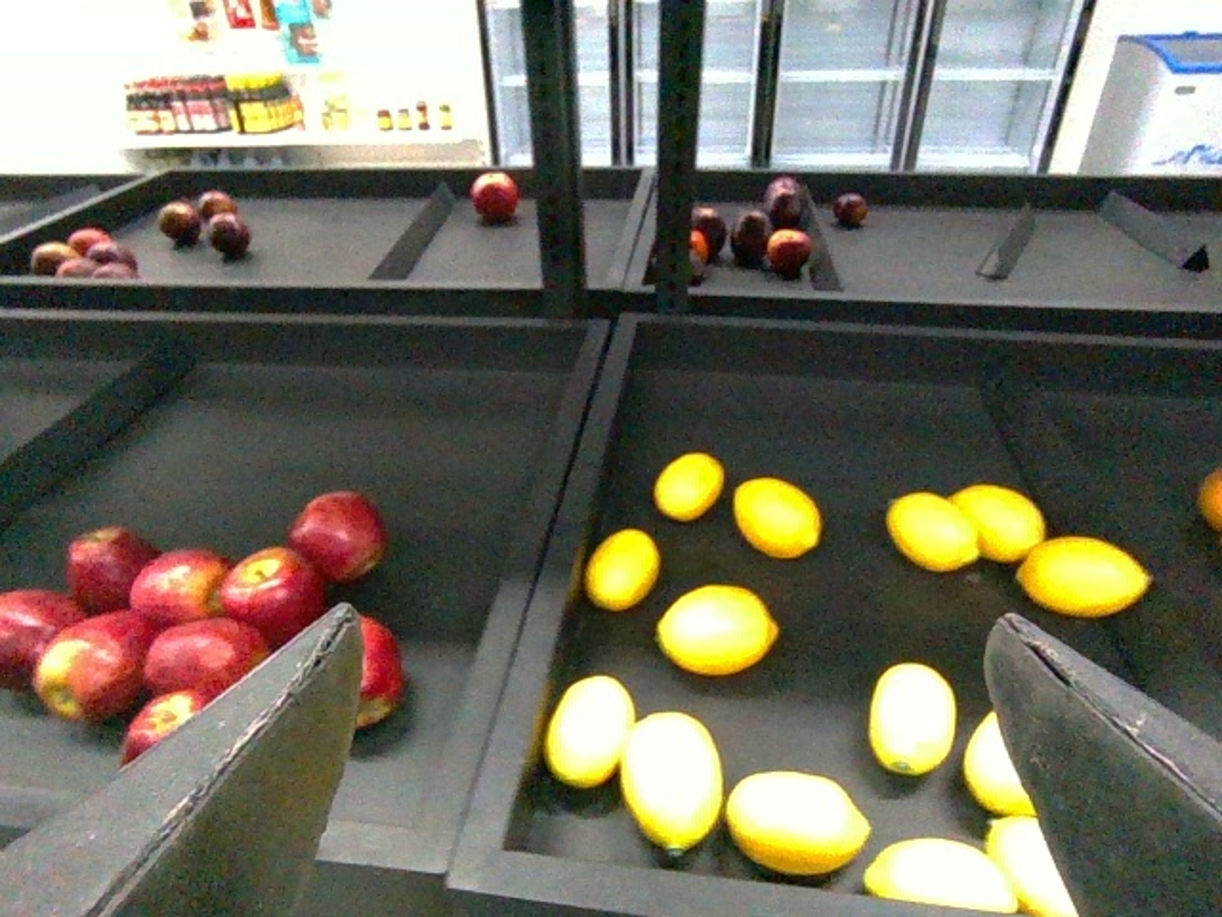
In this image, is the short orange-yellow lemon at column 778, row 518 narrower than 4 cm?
No
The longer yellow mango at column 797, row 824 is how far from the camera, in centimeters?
45 cm
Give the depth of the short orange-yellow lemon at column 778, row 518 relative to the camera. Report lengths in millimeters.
693 mm
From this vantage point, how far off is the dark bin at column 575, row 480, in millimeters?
677 mm
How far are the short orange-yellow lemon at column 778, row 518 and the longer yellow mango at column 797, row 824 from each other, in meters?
0.30 m
